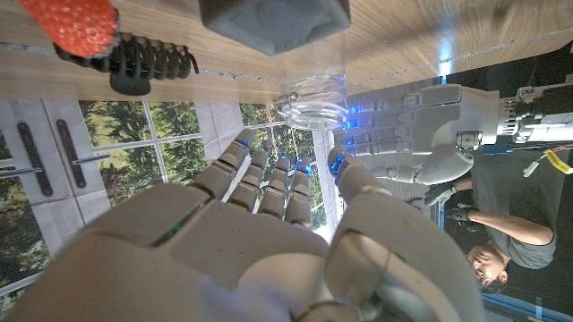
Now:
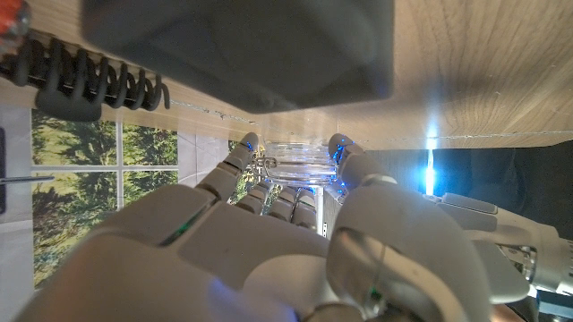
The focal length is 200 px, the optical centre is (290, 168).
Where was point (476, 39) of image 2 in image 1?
out of view
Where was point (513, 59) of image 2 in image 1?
out of view
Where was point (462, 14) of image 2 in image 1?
out of view
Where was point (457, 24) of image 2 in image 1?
out of view
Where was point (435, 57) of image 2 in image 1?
out of view
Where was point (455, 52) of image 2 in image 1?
out of view
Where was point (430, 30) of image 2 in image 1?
out of view
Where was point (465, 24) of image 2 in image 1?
out of view
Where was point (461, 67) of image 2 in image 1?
out of view
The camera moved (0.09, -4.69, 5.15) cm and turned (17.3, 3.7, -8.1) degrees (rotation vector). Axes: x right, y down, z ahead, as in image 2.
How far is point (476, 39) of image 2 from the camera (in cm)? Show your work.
In image 1: out of view, so can't triangulate
Depth ~ 10.7 cm
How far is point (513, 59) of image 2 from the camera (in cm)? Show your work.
In image 1: out of view, so can't triangulate
Depth ~ 12.5 cm
